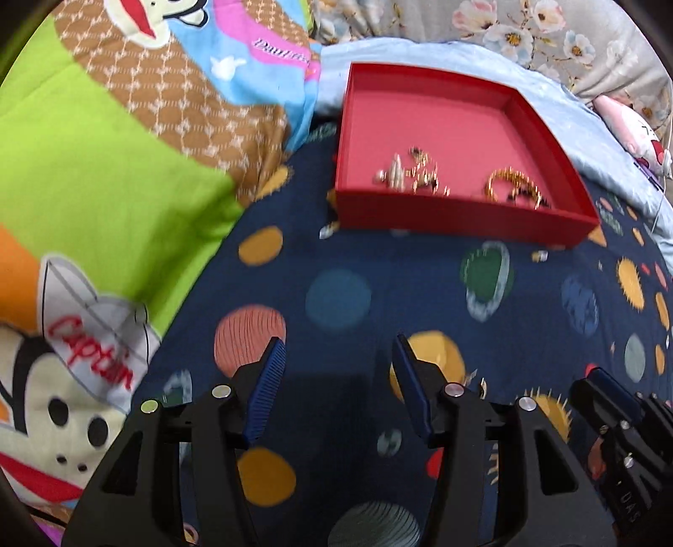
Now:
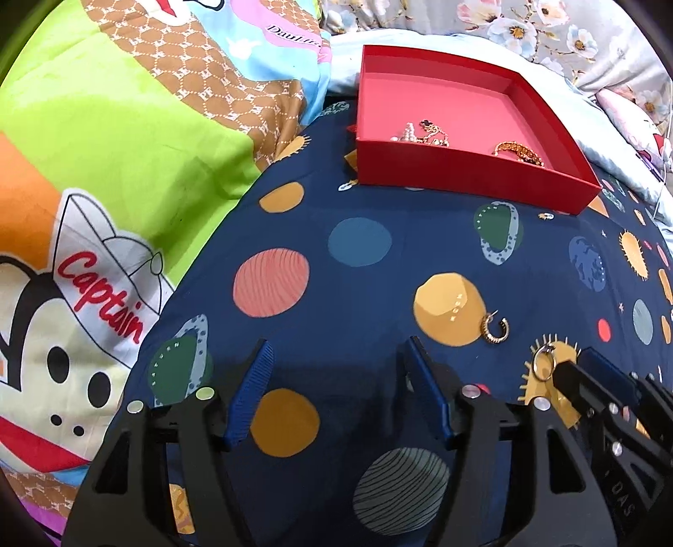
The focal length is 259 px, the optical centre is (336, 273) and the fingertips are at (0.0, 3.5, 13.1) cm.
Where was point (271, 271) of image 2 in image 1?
[249, 330]
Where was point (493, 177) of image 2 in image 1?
[483, 220]
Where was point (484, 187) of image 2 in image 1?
[474, 229]
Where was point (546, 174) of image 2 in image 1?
[541, 215]
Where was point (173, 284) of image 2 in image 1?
[158, 333]
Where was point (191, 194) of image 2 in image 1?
[168, 245]
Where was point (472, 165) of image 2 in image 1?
[461, 210]
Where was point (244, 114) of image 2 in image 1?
[224, 148]
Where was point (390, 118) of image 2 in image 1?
[377, 147]
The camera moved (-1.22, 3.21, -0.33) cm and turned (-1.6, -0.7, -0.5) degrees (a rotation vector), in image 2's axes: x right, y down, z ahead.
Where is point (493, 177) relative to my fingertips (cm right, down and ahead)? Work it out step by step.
Match in image 1: (483, 220)
Lens distortion: too large to triangulate
Depth ≈ 16.6 cm
Right of the camera ≈ 12.2 cm
Down from the camera ≈ -7.5 cm
Offset = (right, down, depth) - fingertips = (12.2, -7.5, 16.6) - (0.0, 3.5, 13.1) = (12.2, -11.0, 3.5) cm
Between the fingers? no
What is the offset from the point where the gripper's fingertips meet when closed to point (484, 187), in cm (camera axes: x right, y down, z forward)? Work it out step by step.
Match in image 1: (474, 229)
Lens distortion: too large to triangulate
Depth ≈ 17.8 cm
Right of the camera ≈ 12.1 cm
Down from the camera ≈ -7.0 cm
Offset = (right, down, depth) - fingertips = (12.1, -7.0, 17.8) - (0.0, 3.5, 13.1) = (12.1, -10.5, 4.7) cm
Between the fingers? no
